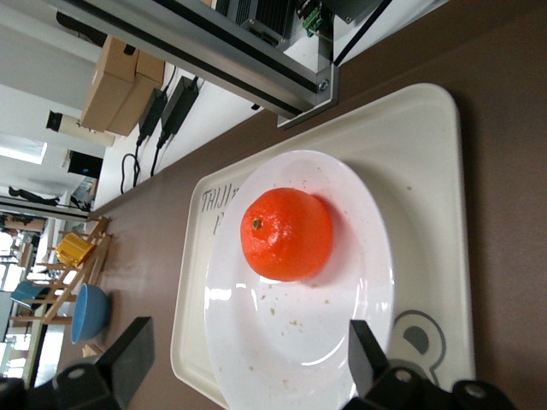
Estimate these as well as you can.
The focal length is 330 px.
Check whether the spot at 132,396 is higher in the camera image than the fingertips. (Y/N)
N.
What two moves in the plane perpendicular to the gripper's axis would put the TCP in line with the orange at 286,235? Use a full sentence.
Aligning the claw with the orange at 286,235 in the gripper frame takes 2.0 centimeters to the right and 3.0 centimeters up.
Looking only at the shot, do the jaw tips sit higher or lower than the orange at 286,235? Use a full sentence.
The jaw tips are lower in the shot.
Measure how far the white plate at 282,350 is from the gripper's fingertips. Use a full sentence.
The separation between the fingertips and the white plate at 282,350 measures 14.6 centimeters.
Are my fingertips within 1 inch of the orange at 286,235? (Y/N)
N
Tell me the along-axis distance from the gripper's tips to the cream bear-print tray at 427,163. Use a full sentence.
Moving straight along its axis, the tool tip reaches the level of the cream bear-print tray at 427,163 after 6.8 centimeters.
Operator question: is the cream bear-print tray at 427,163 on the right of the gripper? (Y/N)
Y
